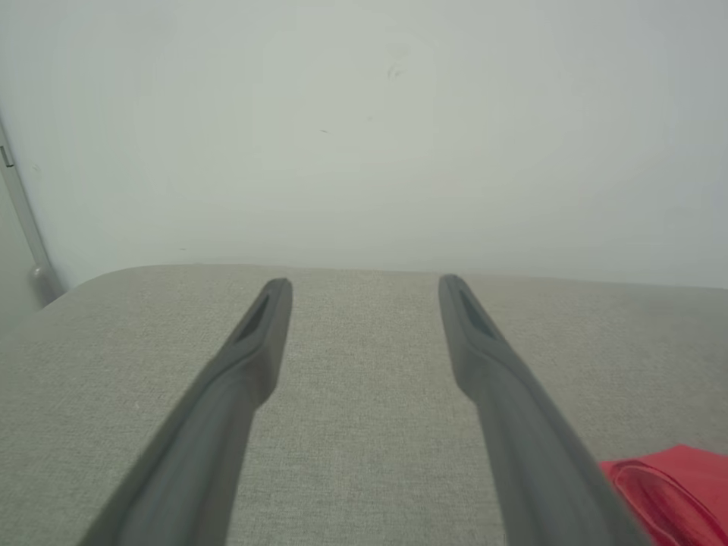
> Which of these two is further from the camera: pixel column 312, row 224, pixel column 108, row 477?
pixel column 312, row 224
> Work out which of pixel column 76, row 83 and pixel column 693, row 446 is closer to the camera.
pixel column 693, row 446
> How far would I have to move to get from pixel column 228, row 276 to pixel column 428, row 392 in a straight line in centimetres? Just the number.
31.5
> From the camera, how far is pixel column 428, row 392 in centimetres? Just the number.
30.7
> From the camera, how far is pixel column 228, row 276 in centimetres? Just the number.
49.8
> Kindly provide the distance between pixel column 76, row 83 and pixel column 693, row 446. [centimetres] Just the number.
90.1
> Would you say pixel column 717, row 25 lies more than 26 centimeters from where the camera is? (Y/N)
Y
